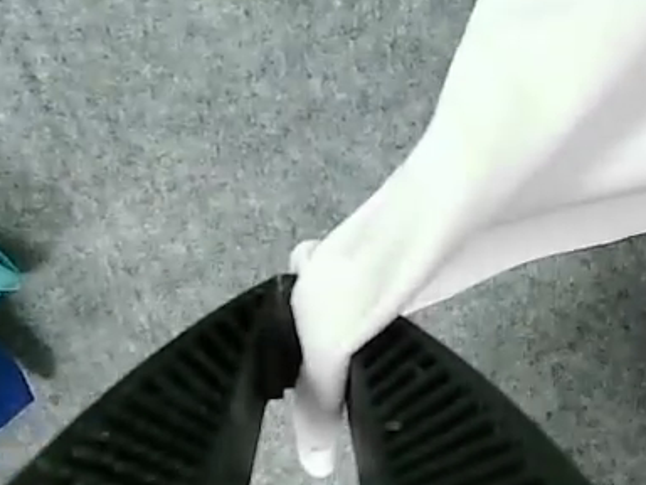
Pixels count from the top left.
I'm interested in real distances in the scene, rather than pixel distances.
Straight-line distance, point <328, 140> to point <42, 211>: 10.2 centimeters.
Between point <375, 309> and point <613, 472>, the distance is 17.6 centimeters.
Of point <42, 211> and point <455, 467>, the camera is farther from point <42, 211>.
Of point <492, 403> and point <608, 430>, the shallower in depth is point <492, 403>.
Of the two, point <613, 472> and point <375, 309>, the farther is point <613, 472>.
